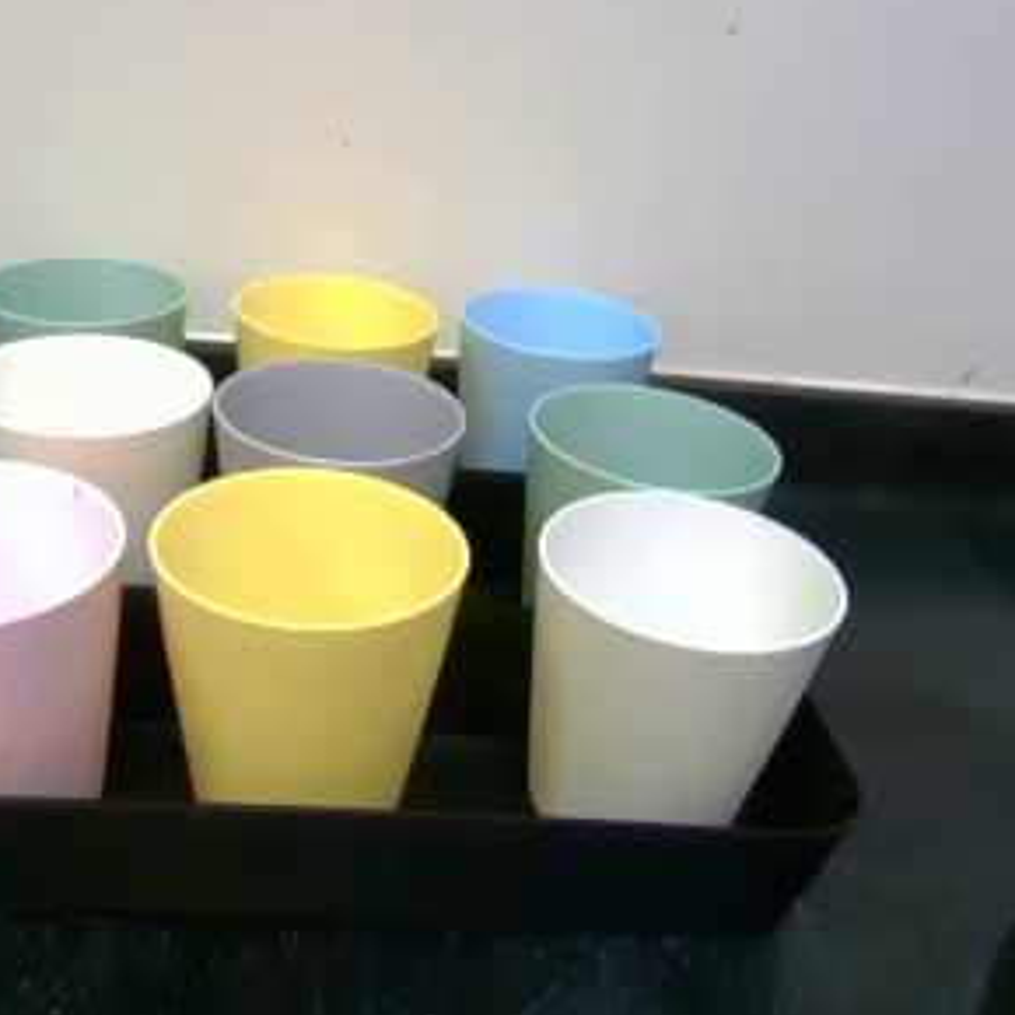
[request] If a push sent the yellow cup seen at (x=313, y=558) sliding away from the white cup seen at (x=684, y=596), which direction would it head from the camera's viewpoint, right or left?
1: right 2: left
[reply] 2: left
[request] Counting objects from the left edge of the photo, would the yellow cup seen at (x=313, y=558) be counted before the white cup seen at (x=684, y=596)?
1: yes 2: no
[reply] 1: yes
